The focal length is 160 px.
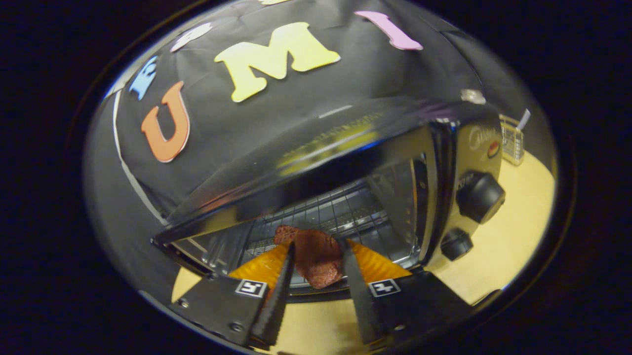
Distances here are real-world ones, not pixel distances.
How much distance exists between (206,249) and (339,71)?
56.2 centimetres

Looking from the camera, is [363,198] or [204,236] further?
[363,198]

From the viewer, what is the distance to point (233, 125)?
396 mm

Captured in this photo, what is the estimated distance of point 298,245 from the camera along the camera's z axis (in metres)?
0.142

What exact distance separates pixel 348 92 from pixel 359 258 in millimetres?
464

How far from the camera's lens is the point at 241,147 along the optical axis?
0.426 meters

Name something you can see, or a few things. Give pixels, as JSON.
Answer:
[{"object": "wire rack", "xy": [340, 217]}, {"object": "open electric oven", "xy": [345, 162]}]

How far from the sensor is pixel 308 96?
0.392m

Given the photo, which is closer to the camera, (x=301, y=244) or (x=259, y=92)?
(x=301, y=244)

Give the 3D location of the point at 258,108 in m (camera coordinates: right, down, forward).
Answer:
(-0.166, -0.237, 0.390)

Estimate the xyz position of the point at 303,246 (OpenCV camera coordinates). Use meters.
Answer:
(-0.013, 0.071, 0.140)

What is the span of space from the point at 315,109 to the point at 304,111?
31mm

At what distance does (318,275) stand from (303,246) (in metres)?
0.037

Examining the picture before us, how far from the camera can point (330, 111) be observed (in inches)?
16.36

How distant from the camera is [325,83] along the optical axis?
377 millimetres

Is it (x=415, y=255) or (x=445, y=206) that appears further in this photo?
(x=415, y=255)

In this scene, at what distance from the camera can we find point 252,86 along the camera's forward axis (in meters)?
0.361

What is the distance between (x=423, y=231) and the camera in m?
0.100
